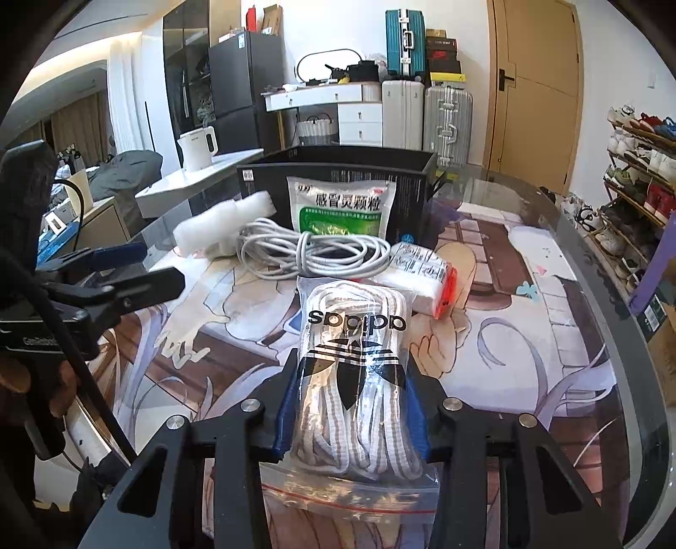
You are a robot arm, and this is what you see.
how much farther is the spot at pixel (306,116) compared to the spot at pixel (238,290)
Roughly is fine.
188 centimeters
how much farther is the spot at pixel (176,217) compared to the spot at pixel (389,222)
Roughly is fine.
15 centimeters
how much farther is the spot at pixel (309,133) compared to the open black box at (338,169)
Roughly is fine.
168 centimeters
